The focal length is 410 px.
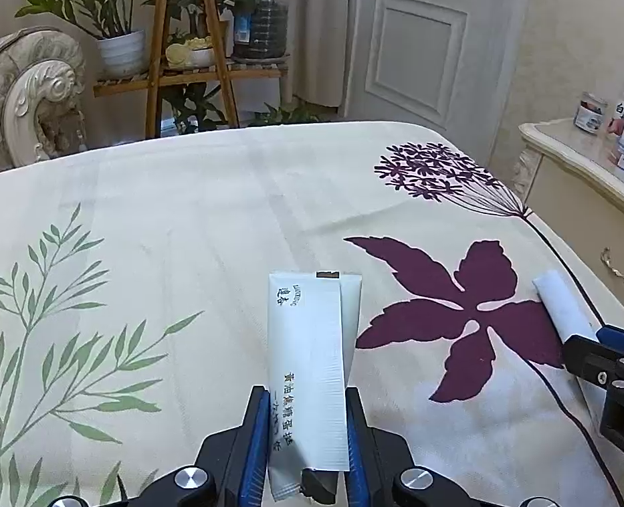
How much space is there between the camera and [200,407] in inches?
5.99

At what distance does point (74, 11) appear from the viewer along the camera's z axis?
0.851m

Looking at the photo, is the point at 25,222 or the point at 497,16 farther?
the point at 497,16

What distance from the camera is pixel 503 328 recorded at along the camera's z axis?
0.636ft

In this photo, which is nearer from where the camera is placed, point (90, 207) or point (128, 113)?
point (90, 207)

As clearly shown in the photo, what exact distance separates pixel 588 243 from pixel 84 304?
3.199ft

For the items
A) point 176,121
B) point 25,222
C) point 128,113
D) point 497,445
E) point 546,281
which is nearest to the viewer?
point 497,445

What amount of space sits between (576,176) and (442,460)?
87.8 cm

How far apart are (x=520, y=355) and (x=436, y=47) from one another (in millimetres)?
1686

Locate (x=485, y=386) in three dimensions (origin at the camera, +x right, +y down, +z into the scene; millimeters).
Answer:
(78, 58, 166)

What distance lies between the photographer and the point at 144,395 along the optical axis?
0.504ft

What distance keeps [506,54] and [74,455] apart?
1636mm

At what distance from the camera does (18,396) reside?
5.64 inches

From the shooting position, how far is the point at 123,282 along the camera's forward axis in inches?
8.09

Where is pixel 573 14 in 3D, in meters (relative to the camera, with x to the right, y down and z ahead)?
(0.871, -0.838, 1.014)

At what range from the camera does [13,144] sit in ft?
2.356

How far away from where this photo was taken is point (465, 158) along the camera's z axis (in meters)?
0.353

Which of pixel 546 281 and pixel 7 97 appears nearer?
pixel 546 281

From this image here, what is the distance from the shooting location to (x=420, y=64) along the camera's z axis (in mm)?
1635

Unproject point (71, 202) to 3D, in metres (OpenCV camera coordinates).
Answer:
(-0.176, -0.042, 0.268)

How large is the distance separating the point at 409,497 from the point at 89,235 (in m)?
0.240

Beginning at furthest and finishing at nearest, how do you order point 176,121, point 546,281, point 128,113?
point 128,113 → point 176,121 → point 546,281

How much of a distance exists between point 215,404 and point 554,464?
0.144 metres
